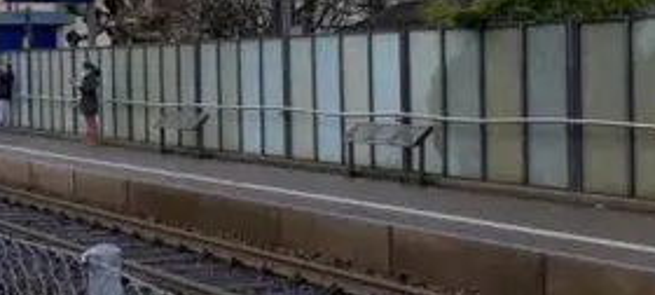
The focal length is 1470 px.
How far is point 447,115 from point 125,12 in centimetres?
2718

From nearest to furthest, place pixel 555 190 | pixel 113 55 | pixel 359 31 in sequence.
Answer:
pixel 555 190, pixel 359 31, pixel 113 55

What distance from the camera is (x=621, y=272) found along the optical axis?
437 inches

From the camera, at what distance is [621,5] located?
71.2 ft

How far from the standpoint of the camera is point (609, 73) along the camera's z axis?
16.6 metres

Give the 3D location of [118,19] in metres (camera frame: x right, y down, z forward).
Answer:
(-6.42, -3.90, 44.76)

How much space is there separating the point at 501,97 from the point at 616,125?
2.25 metres

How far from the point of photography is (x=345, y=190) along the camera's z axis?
724 inches

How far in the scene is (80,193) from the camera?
2124 cm

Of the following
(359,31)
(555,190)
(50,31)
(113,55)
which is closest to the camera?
(555,190)

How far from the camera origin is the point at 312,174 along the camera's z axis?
21116 mm

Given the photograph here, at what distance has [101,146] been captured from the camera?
1124 inches

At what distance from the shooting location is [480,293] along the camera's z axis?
12.7 meters

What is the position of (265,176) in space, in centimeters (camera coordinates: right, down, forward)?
(-88, 41, 2078)

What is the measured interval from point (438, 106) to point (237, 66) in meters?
5.95

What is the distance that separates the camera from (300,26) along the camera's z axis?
37896 millimetres

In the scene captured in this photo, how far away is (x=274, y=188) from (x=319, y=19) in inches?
803

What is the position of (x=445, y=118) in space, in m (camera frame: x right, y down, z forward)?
(1.53, -0.38, 19.13)

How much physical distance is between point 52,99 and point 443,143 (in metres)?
15.9

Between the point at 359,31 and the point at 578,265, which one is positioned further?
the point at 359,31

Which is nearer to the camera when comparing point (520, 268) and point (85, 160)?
point (520, 268)

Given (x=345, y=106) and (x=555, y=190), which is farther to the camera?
(x=345, y=106)

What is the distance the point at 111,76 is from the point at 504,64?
13.6 metres
